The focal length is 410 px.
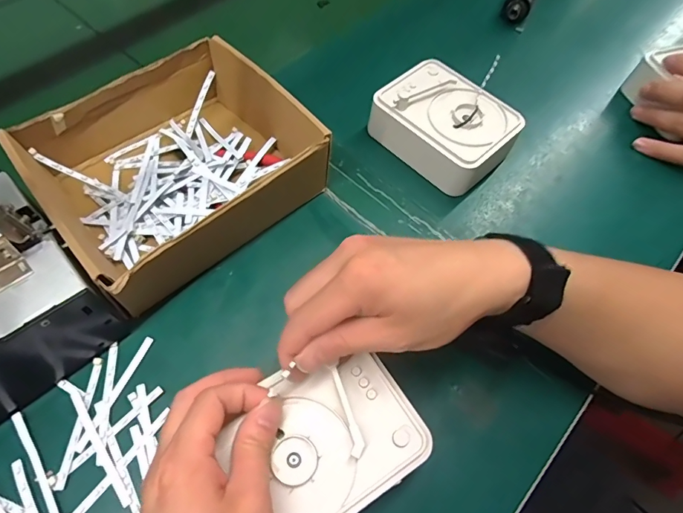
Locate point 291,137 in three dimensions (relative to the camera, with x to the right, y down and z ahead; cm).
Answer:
(-4.7, -11.1, 39.0)

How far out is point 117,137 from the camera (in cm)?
40.6

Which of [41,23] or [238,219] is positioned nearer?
[238,219]

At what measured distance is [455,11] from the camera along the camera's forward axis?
3.125 ft

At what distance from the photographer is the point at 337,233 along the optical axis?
0.38 metres

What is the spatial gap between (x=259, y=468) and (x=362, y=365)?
9.4 centimetres

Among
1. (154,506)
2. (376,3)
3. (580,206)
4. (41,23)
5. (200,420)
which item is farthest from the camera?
(376,3)

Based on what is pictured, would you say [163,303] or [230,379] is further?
[163,303]

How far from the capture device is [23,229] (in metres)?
0.27

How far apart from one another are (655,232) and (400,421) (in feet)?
1.11

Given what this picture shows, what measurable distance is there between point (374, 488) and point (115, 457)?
0.18 m

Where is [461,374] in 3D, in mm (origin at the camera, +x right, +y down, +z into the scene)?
(93, 92, 323)

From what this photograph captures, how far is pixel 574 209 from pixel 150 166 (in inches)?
16.64

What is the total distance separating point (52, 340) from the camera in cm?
30.5

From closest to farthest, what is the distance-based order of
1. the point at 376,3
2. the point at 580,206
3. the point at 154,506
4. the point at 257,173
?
the point at 154,506, the point at 257,173, the point at 580,206, the point at 376,3

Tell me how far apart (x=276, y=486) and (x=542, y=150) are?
413mm

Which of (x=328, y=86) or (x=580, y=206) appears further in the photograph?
(x=328, y=86)

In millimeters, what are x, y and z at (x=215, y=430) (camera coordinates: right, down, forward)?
(-71, 97, 222)

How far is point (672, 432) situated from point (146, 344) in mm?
441

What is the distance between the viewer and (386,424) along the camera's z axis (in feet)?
0.86

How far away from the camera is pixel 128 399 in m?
0.29

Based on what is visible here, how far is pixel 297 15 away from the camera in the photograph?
3.488 feet

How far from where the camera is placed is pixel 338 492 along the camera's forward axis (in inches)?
9.50
